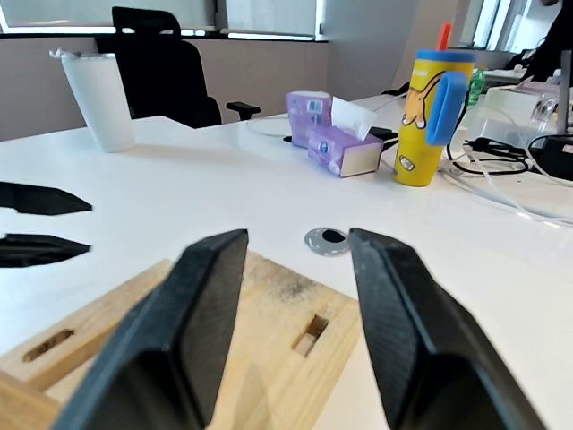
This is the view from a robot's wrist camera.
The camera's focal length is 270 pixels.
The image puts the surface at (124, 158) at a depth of 20.9 inches.
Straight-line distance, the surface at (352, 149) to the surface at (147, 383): 18.8 inches.
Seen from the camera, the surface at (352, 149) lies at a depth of 18.9 inches.
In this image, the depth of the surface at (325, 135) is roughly 20.5 inches.
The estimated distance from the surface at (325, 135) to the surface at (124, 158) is 15.5 inches.
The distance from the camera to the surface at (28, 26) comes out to 45.1 inches.
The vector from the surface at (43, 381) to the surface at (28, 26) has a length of 66.8 inches.
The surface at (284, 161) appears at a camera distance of 22.2 inches.
